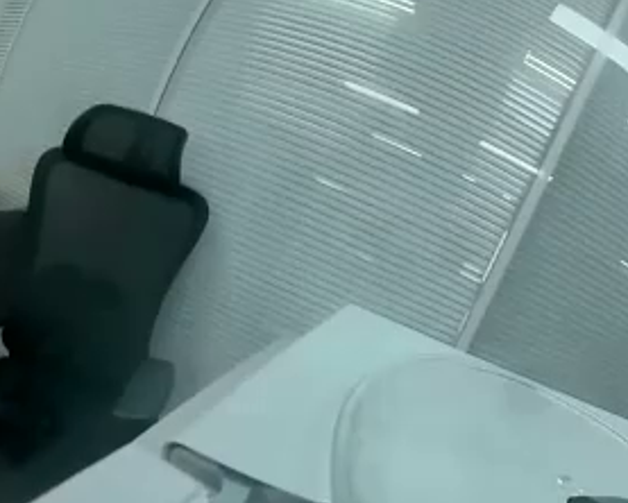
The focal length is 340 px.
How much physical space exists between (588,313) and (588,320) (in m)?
0.019

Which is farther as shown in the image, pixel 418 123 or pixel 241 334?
pixel 241 334

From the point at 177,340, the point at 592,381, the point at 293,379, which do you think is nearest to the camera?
the point at 293,379

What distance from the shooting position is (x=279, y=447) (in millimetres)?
115

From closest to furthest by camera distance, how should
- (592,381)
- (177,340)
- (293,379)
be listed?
(293,379) < (592,381) < (177,340)

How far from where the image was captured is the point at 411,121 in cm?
83.1

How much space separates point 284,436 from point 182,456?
0.124 ft

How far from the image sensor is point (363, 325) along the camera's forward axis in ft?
0.991

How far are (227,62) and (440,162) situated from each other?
0.647 metres

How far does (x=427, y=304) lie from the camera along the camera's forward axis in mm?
821

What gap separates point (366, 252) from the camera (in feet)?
2.846

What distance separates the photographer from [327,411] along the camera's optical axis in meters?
0.147

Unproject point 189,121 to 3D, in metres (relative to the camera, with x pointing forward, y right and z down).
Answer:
(1.018, -0.356, -0.364)

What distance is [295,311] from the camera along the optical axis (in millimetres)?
926

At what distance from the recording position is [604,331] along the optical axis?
0.667 metres

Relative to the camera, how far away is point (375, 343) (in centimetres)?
26.3

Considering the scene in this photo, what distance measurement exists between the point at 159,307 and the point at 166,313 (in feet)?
0.343

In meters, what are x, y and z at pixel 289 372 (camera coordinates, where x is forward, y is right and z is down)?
(0.175, -0.015, 0.061)

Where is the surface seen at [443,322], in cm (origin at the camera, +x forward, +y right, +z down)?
(80.8, 31.8, 17.5)

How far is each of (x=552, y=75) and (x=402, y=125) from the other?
40.9 cm

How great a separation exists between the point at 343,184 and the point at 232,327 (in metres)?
0.485

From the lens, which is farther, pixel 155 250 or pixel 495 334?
pixel 155 250
